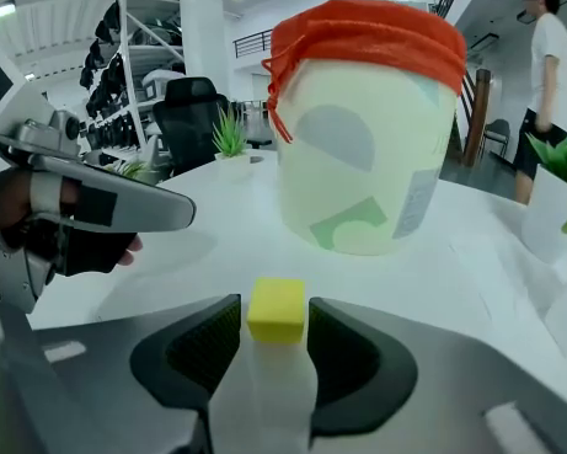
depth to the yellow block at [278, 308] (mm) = 107
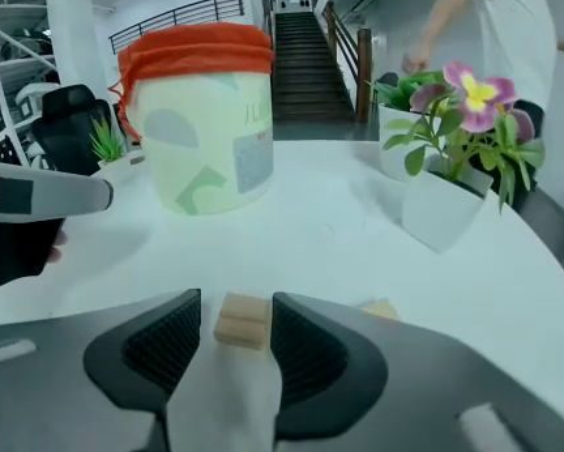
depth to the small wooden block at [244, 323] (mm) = 112
